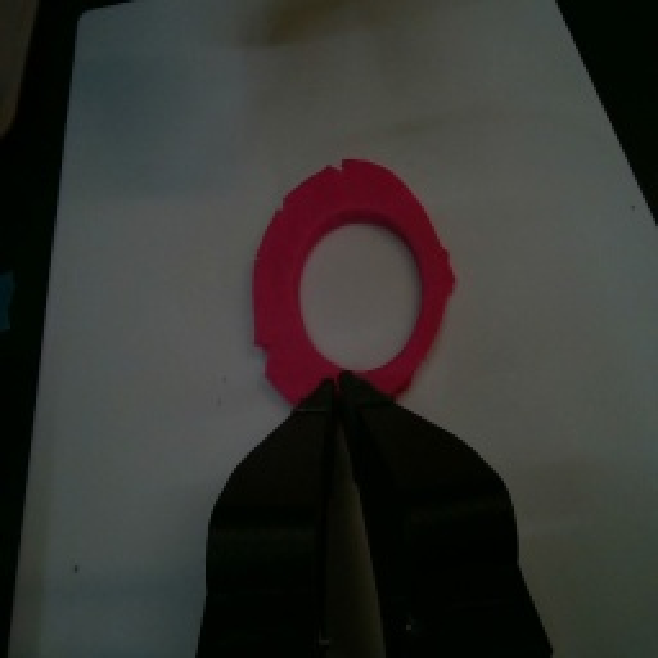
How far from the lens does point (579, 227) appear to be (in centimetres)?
17.6

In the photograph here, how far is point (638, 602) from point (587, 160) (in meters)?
0.140

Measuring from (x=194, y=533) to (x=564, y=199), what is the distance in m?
0.190

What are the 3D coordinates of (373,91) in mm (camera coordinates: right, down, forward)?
(23, -92, 207)

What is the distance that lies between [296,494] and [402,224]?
0.401 feet

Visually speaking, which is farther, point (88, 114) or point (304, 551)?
point (88, 114)

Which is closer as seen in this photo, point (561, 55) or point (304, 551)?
point (304, 551)

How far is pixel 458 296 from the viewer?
6.68 inches

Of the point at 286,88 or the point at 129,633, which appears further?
the point at 286,88

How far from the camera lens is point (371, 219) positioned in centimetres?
18.2

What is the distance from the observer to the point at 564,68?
0.669ft

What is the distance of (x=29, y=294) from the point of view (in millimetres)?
185

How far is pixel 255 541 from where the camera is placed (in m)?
0.070

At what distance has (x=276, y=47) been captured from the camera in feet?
0.727

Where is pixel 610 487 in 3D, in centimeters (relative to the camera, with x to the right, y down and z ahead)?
(10.2, 4.3, 14.3)

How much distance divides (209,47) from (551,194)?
0.190 m

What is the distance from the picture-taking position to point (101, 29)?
0.237 metres

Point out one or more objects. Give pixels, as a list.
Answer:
- dough ring (276,271)
